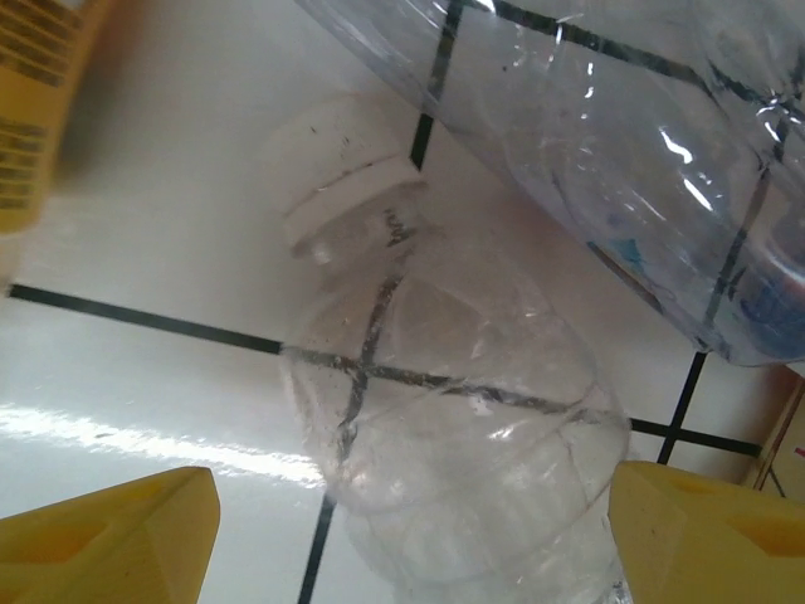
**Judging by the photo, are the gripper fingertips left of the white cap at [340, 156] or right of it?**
right

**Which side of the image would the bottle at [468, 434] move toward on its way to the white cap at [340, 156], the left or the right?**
left

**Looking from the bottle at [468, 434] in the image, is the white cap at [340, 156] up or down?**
up

